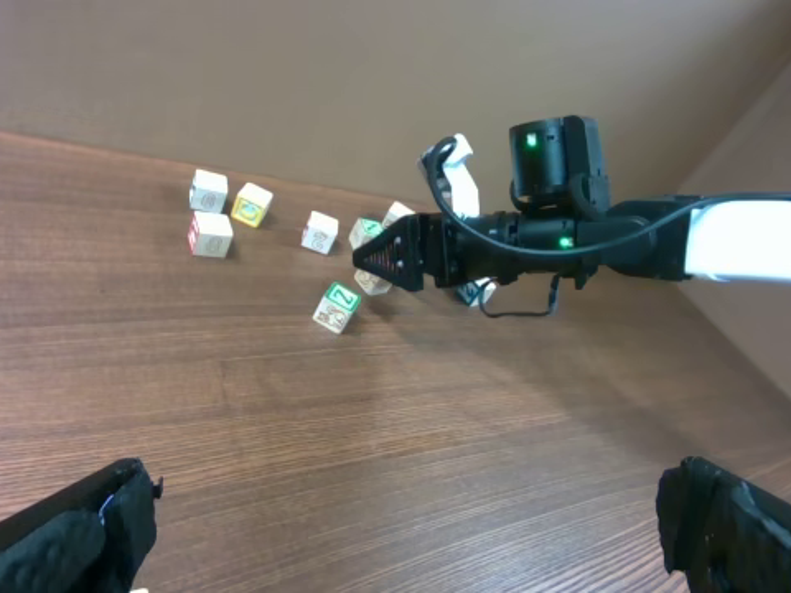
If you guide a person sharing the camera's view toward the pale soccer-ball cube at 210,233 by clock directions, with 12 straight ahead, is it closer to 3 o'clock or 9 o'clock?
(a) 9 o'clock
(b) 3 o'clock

a

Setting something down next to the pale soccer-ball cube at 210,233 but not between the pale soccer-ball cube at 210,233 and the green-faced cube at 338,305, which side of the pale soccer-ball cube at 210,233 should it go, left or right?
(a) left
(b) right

a

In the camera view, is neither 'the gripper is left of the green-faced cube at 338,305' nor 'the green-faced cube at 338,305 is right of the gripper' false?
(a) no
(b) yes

a

